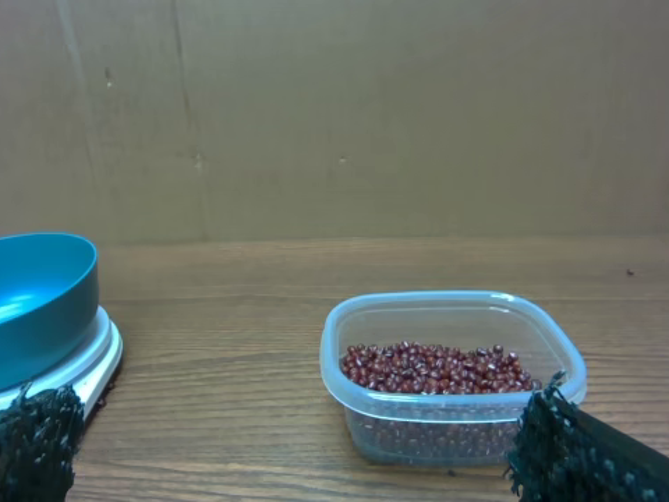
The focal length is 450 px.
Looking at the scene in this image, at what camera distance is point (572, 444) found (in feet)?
0.268

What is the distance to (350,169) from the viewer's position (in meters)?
0.595

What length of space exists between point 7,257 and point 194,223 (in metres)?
0.258

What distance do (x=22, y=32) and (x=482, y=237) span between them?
2.090ft

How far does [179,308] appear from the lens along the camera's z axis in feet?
1.561

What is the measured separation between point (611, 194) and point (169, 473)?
60.9 centimetres

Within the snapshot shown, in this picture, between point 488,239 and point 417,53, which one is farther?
point 488,239

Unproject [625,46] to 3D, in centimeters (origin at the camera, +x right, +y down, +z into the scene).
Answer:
(33.1, -23.4, 53.6)

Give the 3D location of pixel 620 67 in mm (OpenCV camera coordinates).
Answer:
(332, -214, 545)

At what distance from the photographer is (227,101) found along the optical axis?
556 millimetres

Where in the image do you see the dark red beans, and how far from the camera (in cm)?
(434,368), 32.1 cm

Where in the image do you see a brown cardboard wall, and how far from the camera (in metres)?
(349,113), 0.564 metres

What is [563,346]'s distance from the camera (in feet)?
0.971

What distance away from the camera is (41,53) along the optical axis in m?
0.529

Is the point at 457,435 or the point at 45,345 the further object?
the point at 45,345

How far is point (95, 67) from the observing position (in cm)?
53.7

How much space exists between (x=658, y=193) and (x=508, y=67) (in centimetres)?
26.7

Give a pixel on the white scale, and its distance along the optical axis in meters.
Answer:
(85, 366), 0.343 meters

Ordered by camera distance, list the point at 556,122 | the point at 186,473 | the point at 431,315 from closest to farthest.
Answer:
the point at 186,473
the point at 431,315
the point at 556,122

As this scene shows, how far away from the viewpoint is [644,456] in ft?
0.231

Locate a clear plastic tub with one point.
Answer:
(462, 417)
